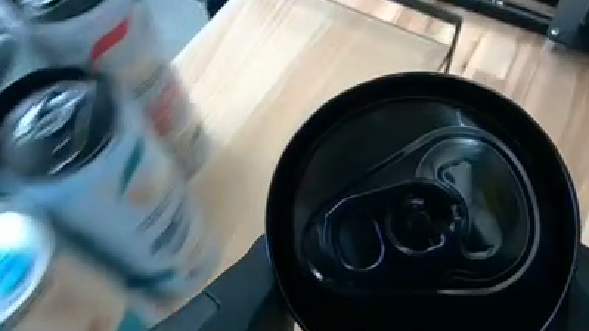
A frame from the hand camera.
The can at pixel (68, 139) is roughly 5.5 centimetres across.
